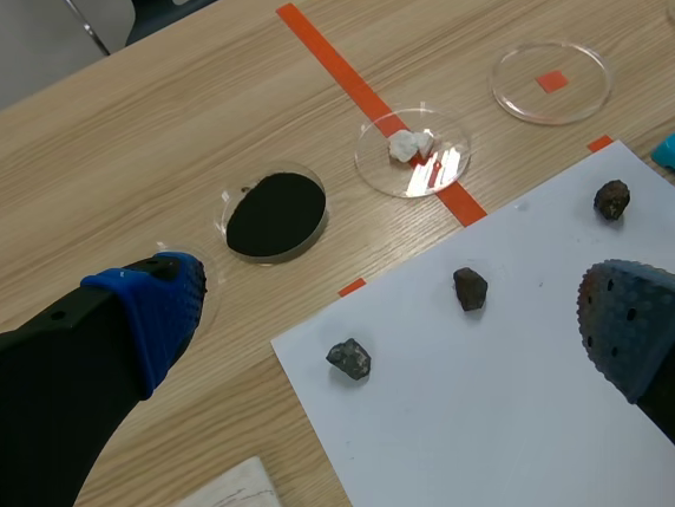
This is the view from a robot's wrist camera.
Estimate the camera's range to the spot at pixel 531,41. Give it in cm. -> 40.8 cm
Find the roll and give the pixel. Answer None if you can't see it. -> None
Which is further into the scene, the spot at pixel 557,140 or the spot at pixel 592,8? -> The spot at pixel 592,8
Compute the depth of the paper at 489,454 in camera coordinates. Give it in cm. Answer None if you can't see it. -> 25.8 cm
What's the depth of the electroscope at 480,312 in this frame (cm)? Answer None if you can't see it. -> None
